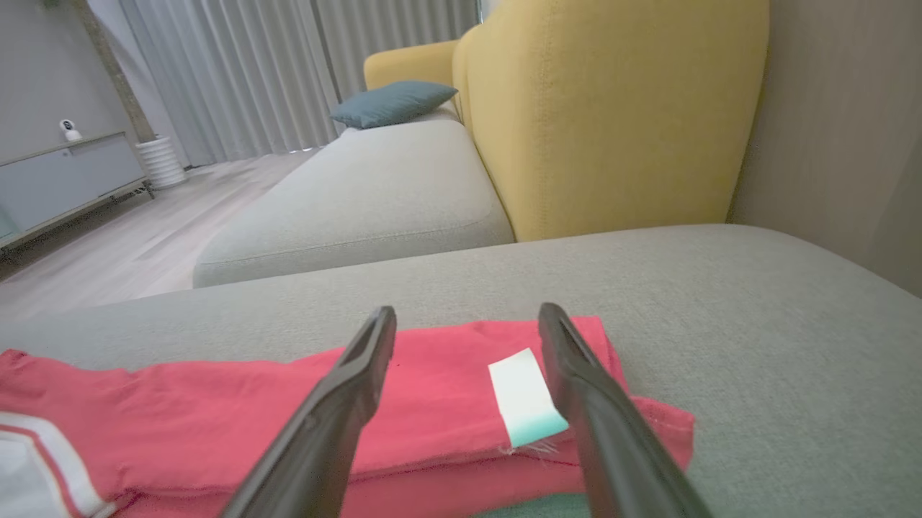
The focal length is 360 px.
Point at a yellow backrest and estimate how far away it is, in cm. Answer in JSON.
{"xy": [609, 85], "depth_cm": 41.3}
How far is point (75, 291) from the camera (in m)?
1.366
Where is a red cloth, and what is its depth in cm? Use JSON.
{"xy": [171, 425], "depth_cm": 19.6}
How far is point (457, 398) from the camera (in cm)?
18.6
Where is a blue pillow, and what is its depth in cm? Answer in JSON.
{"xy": [382, 106], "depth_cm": 149.0}
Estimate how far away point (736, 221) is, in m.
0.521
